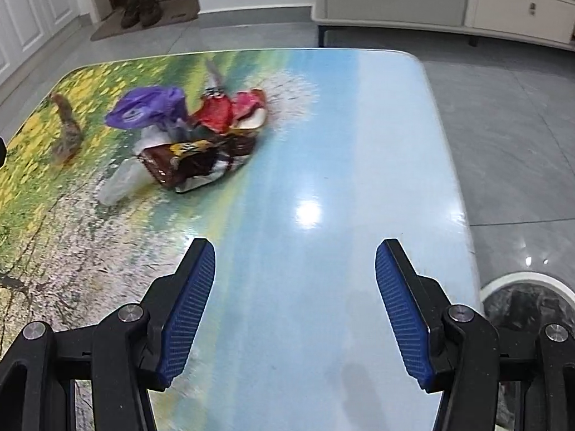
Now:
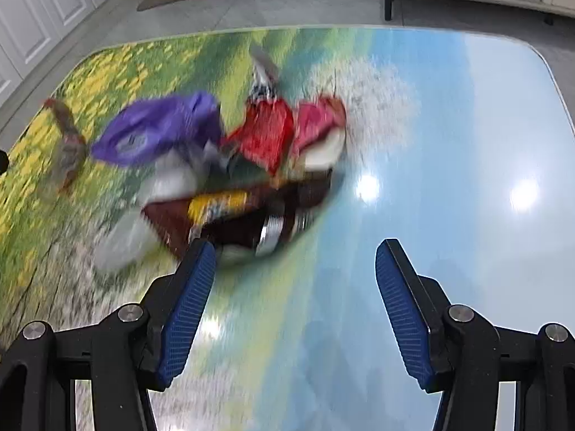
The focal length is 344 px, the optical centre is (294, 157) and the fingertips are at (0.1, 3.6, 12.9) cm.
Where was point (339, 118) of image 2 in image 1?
[262, 101]
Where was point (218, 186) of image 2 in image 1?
[187, 139]
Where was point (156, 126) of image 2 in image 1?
[148, 104]
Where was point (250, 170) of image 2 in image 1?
[207, 131]
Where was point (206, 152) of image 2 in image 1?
[177, 124]
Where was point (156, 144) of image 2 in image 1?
[149, 115]
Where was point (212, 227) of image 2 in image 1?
[184, 159]
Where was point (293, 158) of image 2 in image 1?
[233, 125]
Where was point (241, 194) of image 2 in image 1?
[203, 140]
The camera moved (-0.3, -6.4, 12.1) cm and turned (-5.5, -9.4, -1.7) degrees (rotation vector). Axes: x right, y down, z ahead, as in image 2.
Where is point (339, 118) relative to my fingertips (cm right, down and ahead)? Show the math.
Match in image 1: (262, 101)
Lens distortion: small
Without the rotation = (262, 101) rotated by (5.5, 9.4, 1.7) degrees = (321, 66)
Parallax in y = 66 - 118 = -52 px
Pixels from centre = 66 - 157 = -91 px
Depth = (focal length * move down - pixels from centre * move ahead) / parallax = (344 * (-6.4) - (-91) * 12.1) / (-52) = (-2201.6 - (-1101.1)) / (-52) = -1100.5 / (-52) = 21.2 cm
Right of the camera = (x - centre x) * depth / focal length = (339 - 294) * 21.2 / 344 = 2.8 cm
Down from the camera = (y - centre y) * depth / focal length = (118 - 157) * 21.2 / 344 = -2.4 cm
Offset = (right, down, depth) - fingertips = (2.8, -2.4, 21.2) - (0.1, 3.6, 12.9) = (2.7, -6.0, 8.3) cm
Would the fingertips close on that exact spot? no
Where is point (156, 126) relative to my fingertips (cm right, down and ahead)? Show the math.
Match in image 1: (148, 104)
Lens distortion: too large to triangulate
Estimated depth: about 18.9 cm
Right of the camera: about -8.1 cm
Down from the camera: about -1.9 cm
Offset = (right, down, depth) - fingertips = (-8.1, -1.9, 18.9) - (0.1, 3.6, 12.9) = (-8.2, -5.5, 6.0) cm
Would the fingertips close on that exact spot? no
